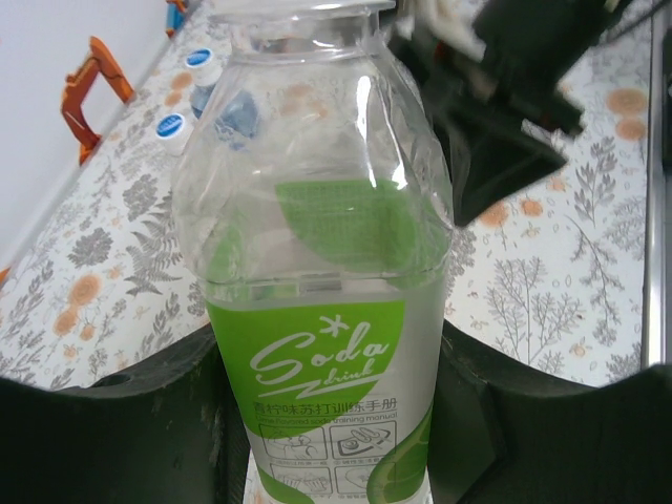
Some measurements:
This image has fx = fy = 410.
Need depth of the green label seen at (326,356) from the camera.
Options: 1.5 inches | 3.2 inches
3.2 inches
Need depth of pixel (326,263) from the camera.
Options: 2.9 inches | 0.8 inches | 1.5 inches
2.9 inches
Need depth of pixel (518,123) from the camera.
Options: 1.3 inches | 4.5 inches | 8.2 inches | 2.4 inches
8.2 inches
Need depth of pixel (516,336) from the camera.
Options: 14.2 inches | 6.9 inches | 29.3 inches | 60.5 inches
14.2 inches
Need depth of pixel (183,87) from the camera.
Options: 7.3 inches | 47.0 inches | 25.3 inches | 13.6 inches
25.3 inches
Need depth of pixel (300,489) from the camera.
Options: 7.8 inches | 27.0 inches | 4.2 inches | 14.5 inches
4.2 inches
